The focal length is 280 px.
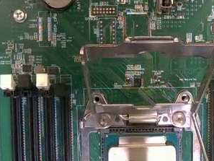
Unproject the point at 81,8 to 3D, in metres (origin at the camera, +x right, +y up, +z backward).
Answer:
(-0.016, 0.045, -0.181)

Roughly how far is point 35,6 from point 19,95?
2.23 inches

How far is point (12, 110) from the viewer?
17.9cm

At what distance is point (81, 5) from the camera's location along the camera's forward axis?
0.181 m

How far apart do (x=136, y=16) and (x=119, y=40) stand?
0.74 inches

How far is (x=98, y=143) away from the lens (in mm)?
179

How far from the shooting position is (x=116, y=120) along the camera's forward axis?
17.6 centimetres

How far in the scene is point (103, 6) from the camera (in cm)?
18.0

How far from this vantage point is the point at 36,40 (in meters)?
0.183

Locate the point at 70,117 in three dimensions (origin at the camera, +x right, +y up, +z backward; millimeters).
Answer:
(-23, -24, -180)

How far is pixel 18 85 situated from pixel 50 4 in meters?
0.053

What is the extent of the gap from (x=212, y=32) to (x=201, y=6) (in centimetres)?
1.8

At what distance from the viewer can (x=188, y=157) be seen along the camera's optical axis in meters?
0.177

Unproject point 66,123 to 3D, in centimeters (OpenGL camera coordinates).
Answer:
(-2.5, -2.7, -18.0)

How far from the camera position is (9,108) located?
0.181 m

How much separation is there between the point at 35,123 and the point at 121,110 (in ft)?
0.181

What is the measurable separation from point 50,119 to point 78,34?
56 millimetres

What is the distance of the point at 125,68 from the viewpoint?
0.180 m
